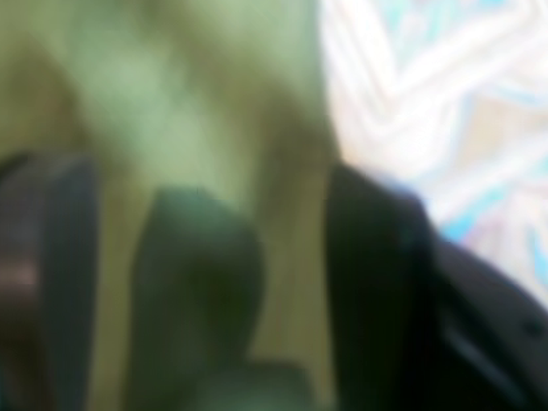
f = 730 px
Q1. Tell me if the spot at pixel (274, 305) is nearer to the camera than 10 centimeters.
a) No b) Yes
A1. a

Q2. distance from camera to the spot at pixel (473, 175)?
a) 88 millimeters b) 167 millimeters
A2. b

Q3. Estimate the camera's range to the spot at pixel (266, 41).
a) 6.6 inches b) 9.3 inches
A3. a

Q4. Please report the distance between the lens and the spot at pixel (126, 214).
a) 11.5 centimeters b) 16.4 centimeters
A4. b

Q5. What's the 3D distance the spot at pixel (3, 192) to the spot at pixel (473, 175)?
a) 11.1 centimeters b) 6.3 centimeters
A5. a

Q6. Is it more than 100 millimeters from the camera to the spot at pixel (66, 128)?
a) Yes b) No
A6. a

